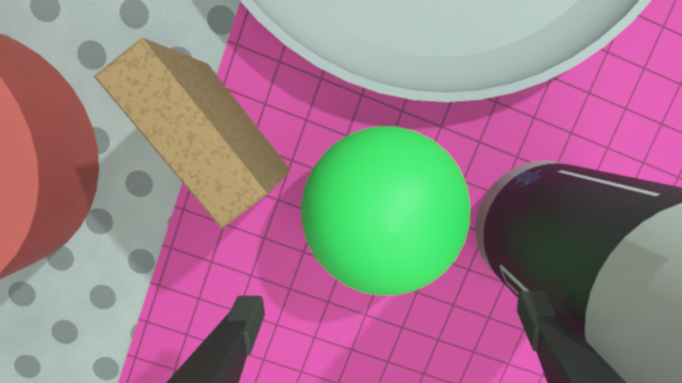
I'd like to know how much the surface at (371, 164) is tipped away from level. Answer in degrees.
40
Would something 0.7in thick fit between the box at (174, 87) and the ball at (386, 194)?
No.
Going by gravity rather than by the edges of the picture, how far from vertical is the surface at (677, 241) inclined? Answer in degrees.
0
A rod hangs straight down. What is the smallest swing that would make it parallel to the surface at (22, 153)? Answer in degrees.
90
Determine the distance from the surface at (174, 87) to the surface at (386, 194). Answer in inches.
2.9
